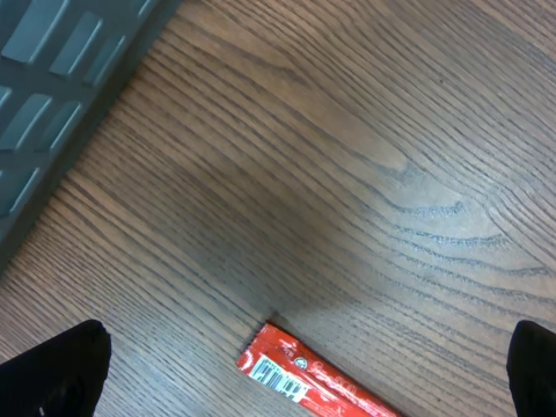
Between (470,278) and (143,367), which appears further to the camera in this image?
(143,367)

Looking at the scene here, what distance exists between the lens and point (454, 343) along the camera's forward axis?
0.21 m

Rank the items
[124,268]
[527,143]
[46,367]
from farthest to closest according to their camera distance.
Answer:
1. [124,268]
2. [527,143]
3. [46,367]

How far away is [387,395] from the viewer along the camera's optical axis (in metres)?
0.22

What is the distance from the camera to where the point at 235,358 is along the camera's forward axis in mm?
229

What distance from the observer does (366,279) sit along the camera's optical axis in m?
0.22

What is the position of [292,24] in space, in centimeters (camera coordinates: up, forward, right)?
(10.2, 20.9, 0.8)

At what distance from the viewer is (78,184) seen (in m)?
0.23

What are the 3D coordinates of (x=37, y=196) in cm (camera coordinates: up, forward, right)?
(0.7, 21.6, -13.2)

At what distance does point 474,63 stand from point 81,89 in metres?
0.20

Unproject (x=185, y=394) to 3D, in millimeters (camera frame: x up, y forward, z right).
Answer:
(-115, 235, -56)

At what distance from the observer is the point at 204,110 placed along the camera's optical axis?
0.718ft

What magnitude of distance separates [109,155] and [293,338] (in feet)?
0.50

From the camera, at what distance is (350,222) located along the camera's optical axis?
21.4 cm

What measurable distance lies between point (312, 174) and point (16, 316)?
0.20m

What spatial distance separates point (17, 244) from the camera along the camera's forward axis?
235 millimetres

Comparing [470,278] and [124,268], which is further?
[124,268]

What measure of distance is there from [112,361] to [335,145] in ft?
0.62

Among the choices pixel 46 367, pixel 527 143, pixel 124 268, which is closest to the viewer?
pixel 46 367

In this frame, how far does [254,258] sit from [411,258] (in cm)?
9.1

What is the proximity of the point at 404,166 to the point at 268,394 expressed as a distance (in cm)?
15.9

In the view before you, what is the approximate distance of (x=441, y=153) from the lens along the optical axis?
0.672ft

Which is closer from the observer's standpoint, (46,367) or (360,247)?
(46,367)
